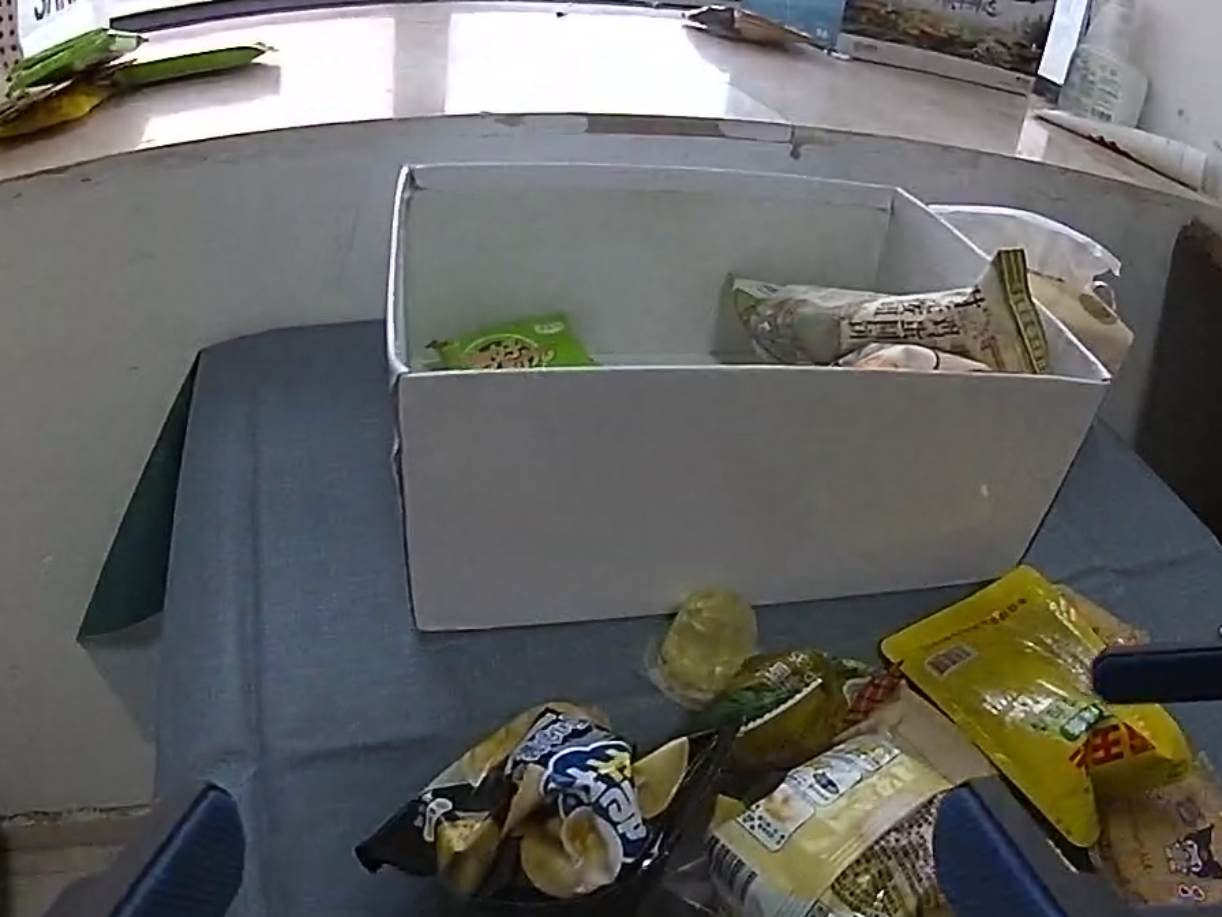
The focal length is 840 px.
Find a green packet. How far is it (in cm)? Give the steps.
Location: (509, 345)
Edges: (432, 344), (578, 339)
Apparent size = √((578 − 432)² + (344 − 339)²) = 146 px
Physical size ≈ 7.7 cm
Depth = focal length × physical size / apparent size = 840 × 7.7 / 146 = 44.3 cm
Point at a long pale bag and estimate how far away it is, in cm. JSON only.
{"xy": [884, 322], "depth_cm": 36.2}
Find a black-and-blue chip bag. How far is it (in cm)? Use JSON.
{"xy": [557, 813], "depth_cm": 22.1}
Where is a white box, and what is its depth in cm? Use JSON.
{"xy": [720, 486], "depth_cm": 30.1}
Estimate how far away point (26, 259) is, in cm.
39.5
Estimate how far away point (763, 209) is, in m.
0.438
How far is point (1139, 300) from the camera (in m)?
0.685
